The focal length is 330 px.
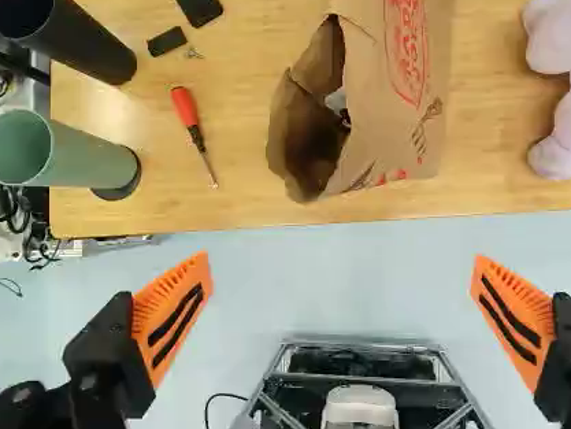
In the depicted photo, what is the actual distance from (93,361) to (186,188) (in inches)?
18.13

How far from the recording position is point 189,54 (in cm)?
56.1

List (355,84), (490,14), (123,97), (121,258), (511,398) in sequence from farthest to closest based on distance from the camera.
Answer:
(121,258)
(511,398)
(123,97)
(490,14)
(355,84)

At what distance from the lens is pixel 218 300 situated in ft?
4.275

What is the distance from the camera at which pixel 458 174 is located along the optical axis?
1.547 feet

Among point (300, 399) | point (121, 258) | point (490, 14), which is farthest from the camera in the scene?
point (121, 258)

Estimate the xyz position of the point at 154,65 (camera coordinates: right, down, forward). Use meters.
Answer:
(-0.217, -0.251, 0.574)

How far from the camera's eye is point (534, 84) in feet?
1.462

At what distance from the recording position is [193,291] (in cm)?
17.1

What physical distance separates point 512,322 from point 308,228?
1.101 m

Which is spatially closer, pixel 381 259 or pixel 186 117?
pixel 186 117

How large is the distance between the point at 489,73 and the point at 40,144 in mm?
648

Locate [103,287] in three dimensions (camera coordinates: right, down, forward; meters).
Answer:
(-0.683, 0.271, 1.401)

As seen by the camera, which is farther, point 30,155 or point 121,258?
point 121,258

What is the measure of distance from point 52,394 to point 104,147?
44.9 cm

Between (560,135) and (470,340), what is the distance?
3.065 feet

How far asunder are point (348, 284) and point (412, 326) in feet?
0.894

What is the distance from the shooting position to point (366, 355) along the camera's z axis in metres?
1.098

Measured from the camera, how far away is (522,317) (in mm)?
121

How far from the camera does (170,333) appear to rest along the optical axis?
15.1cm

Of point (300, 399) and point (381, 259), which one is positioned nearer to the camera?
point (300, 399)

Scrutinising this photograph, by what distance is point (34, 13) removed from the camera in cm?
46.5

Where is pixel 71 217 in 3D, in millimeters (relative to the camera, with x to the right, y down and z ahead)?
(-344, 2, 600)
